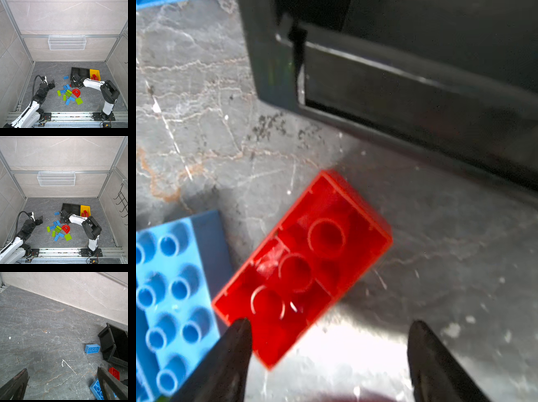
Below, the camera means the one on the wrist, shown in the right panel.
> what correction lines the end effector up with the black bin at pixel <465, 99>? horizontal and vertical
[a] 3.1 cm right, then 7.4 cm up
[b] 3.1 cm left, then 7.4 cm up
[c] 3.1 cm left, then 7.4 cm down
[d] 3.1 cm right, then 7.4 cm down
a
